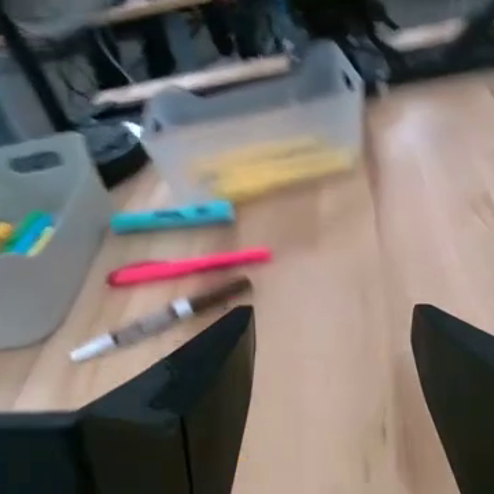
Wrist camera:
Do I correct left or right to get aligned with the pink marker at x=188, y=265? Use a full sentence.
The lateral correction needed for the pink marker at x=188, y=265 is to the left.

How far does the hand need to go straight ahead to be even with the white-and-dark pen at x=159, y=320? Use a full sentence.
The white-and-dark pen at x=159, y=320 lies ahead of the gripper tips, along the gripper axis, by 19.3 cm.

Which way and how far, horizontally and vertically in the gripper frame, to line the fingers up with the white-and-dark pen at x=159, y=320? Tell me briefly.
You'd move 11.2 cm to the left and 10.5 cm down.

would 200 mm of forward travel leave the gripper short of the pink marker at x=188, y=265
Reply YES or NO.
YES

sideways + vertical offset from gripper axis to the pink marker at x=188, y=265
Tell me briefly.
It's 9.8 cm to the left and 7.8 cm down.

